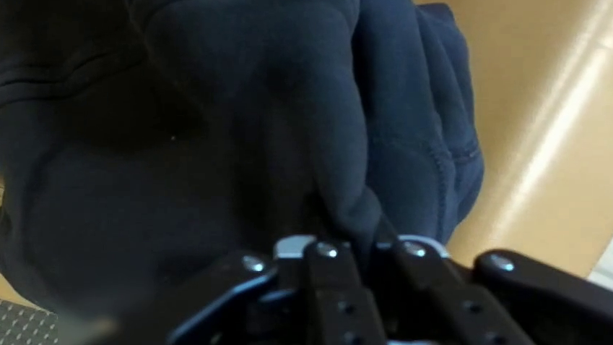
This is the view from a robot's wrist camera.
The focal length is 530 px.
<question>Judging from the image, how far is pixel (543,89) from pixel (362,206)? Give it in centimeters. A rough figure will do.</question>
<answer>29</answer>
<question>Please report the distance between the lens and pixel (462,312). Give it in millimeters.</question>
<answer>101</answer>
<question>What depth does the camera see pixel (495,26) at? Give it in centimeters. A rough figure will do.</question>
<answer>41</answer>
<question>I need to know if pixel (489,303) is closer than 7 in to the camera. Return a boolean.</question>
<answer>true</answer>
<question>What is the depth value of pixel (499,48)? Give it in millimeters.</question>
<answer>404</answer>
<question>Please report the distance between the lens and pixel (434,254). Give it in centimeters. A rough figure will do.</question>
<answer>13</answer>
